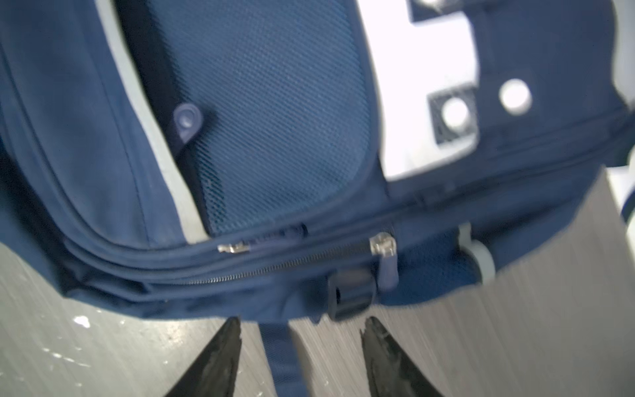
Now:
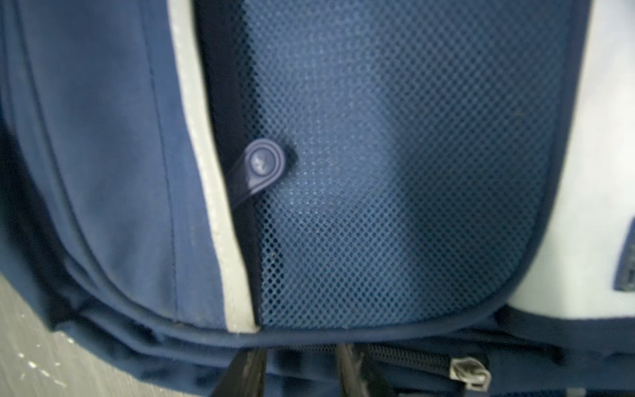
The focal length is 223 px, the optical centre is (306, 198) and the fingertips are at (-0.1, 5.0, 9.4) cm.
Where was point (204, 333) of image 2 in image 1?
[171, 250]
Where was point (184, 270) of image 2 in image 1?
[148, 211]
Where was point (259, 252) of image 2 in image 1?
[200, 184]
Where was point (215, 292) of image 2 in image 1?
[173, 216]
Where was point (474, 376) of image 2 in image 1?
[384, 243]
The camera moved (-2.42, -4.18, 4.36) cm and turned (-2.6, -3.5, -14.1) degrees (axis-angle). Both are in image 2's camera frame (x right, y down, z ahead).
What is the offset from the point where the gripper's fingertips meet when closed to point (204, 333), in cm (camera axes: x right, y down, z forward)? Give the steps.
In image 1: (171, 250)
Lens distortion: small
Corrected for the turn = (171, 250) rotated by (2.6, 3.5, 14.1) degrees = (183, 207)
Disparity in y = 207 - 333 = -126 px
Pixels from centre = 207 - 198 = 9 px
Depth = (focal length · move down - pixels from centre · move ahead) / disparity = (223 · (-4.18) - 9 · 4.36) / (-126) = (-932.14 - 39.24) / (-126) = -971.38 / (-126) = 7.7 cm
Right of the camera ≈ -3.5 cm
Down from the camera ≈ 4.4 cm
From the fingertips = (right, down, depth) - fingertips = (-3.5, 4.4, 7.7) - (-0.1, 5.0, 9.4) = (-3.4, -0.6, -1.7) cm
Between the fingers? maybe
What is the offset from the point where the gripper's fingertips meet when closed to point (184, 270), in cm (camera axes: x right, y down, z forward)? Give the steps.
In image 1: (148, 211)
Lens distortion: small
Corrected for the turn = (148, 211) rotated by (2.6, 3.5, 14.1) degrees = (170, 165)
Disparity in y = 165 - 270 = -105 px
Pixels from centre = 165 - 198 = -33 px
Depth = (focal length · move down - pixels from centre · move ahead) / disparity = (223 · (-4.18) - (-33) · 4.36) / (-105) = (-932.14 - (-143.88)) / (-105) = -788.26 / (-105) = 7.5 cm
Right of the camera ≈ -4.1 cm
Down from the camera ≈ 2.2 cm
From the fingertips = (right, down, depth) - fingertips = (-4.1, 2.2, 7.5) - (-0.1, 5.0, 9.4) = (-4.0, -2.8, -1.9) cm
Between the fingers? no
